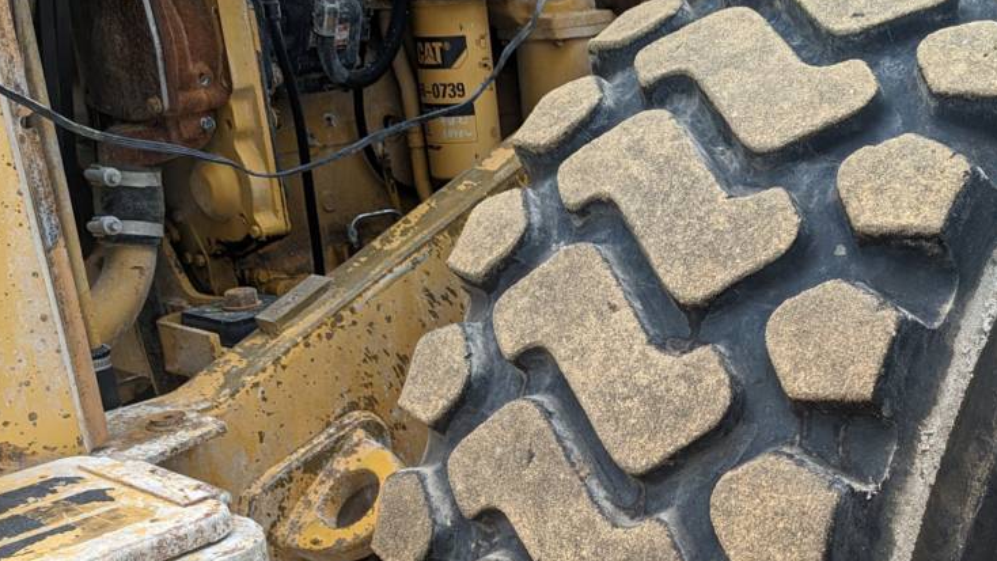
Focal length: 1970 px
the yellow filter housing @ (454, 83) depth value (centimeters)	266
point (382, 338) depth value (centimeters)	241
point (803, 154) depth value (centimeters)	185
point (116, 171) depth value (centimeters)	227
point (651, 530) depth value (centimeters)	181
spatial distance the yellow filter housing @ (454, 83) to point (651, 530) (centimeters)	108
